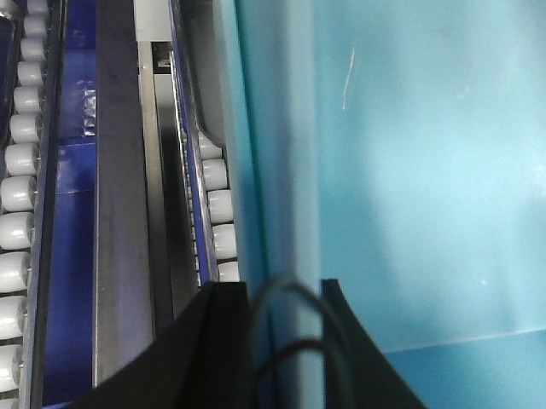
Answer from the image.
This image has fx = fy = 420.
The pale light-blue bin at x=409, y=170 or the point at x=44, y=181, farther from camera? the point at x=44, y=181
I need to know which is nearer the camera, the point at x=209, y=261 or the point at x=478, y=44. the point at x=478, y=44
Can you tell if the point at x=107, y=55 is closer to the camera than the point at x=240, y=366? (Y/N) N
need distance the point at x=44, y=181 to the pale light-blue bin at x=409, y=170 32 centimeters
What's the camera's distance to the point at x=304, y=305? 10 centimeters
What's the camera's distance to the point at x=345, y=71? 20 centimeters
